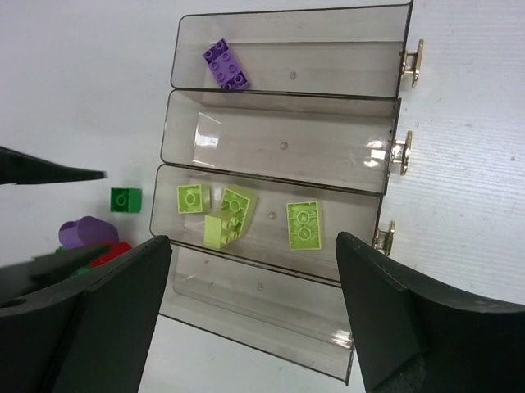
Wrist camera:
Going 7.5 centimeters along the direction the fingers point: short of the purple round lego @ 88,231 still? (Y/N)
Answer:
Y
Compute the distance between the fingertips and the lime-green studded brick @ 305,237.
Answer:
approximately 18.3 centimeters
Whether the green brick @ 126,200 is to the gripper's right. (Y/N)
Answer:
N
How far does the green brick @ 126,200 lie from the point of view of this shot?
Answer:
approximately 40.5 centimeters
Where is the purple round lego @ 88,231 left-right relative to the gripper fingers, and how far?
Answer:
left: 20.8 centimeters
